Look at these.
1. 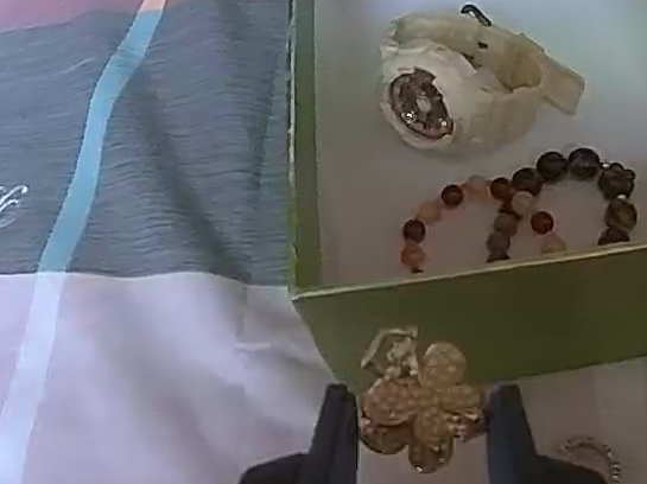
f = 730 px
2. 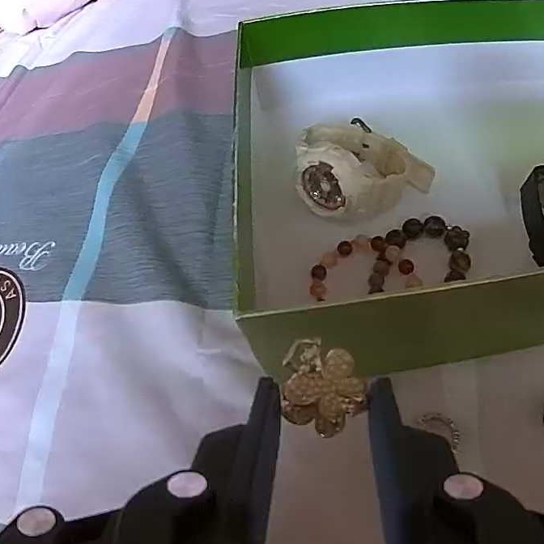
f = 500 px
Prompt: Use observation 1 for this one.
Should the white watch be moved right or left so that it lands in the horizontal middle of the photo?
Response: Left.

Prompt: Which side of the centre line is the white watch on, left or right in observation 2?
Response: Right.

